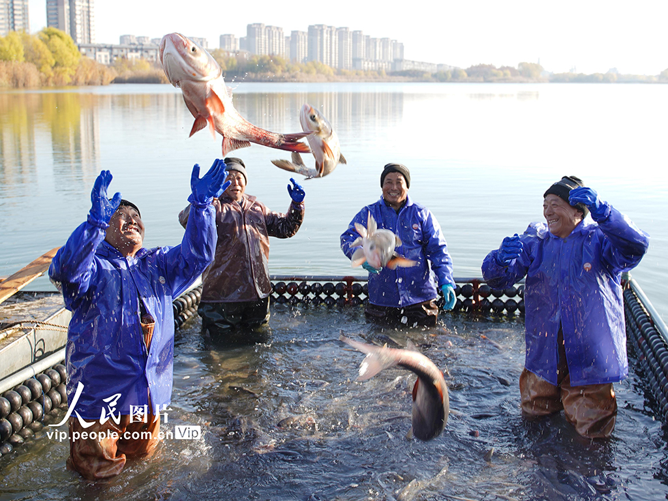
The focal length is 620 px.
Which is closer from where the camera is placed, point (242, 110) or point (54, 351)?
point (54, 351)

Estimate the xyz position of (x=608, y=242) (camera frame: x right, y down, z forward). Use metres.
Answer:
(2.08, -0.06, 4.71)

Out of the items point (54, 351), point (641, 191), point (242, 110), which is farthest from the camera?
point (242, 110)

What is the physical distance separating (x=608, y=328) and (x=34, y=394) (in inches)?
189

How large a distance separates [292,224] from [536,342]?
321 centimetres

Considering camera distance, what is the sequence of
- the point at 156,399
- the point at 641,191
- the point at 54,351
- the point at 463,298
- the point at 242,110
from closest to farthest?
the point at 156,399, the point at 54,351, the point at 463,298, the point at 641,191, the point at 242,110

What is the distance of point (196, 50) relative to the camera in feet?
11.1

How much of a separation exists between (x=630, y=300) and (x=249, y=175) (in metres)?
12.5

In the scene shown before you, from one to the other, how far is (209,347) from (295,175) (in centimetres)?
1140

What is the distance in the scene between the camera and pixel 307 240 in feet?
40.4

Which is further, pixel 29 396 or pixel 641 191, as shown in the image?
pixel 641 191

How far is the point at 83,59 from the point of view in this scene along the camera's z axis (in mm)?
78812

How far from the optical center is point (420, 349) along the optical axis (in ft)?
23.2

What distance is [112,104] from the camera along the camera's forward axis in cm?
4634

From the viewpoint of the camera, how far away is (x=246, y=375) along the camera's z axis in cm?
648

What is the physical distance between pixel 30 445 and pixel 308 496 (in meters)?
2.42

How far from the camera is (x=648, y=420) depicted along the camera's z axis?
539 centimetres

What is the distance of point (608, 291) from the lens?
4828 millimetres

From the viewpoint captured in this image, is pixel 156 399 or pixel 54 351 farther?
pixel 54 351

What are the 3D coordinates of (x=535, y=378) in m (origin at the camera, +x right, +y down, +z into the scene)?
(1.67, 1.06, 5.17)

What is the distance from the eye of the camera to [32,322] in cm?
622

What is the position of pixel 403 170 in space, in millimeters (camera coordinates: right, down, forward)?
(797, -917, 7160)

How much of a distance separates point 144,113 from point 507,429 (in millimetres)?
37001
